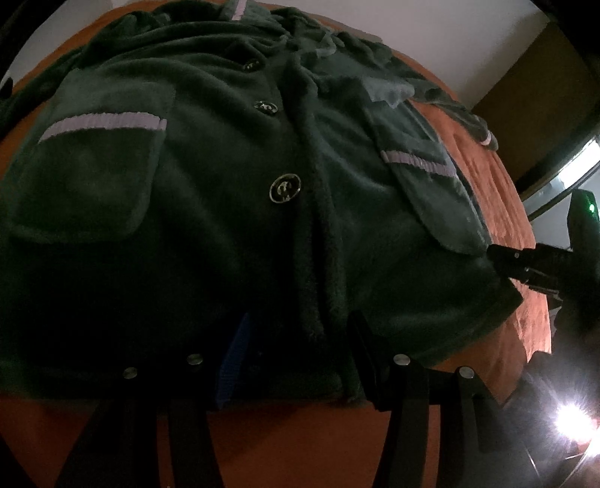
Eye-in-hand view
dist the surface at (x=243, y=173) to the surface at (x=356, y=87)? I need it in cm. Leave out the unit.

21.0

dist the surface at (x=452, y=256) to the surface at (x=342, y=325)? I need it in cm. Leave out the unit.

12.5

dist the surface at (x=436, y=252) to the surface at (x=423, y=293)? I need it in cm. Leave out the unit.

4.0

